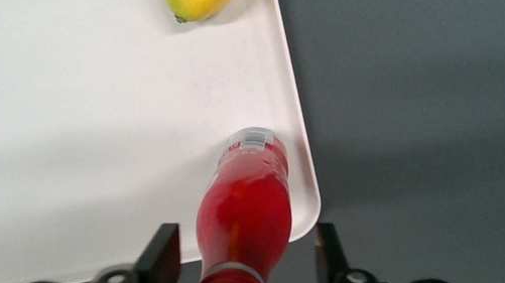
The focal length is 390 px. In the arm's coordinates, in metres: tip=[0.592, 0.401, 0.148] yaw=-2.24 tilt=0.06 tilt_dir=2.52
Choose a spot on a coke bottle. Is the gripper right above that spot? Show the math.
Coke bottle: at (242, 219)
Where the gripper would land: (246, 206)
Gap right in the picture: about -0.002 m
Gap up in the picture: about -0.004 m
Picture right, in the arm's axes = (cos(yaw), sin(yaw)) = (cos(-2.24), sin(-2.24)) = (-0.620, -0.784)
Picture up, in the arm's axes = (-sin(yaw), cos(yaw)) = (0.784, -0.620)
Move = gap right * picture right + gap up * picture up = -0.002 * (-0.620, -0.784) + (-0.004) * (0.784, -0.620) = (-0.002, 0.004) m
Goal = tip + move = (0.592, 0.401) + (-0.002, 0.004) = (0.590, 0.405) m
Distance to move = sqrt((-0.002)^2 + 0.004^2) = 0.004 m
Lined up (within 0.02 m)? 0.004 < 0.02, so yes
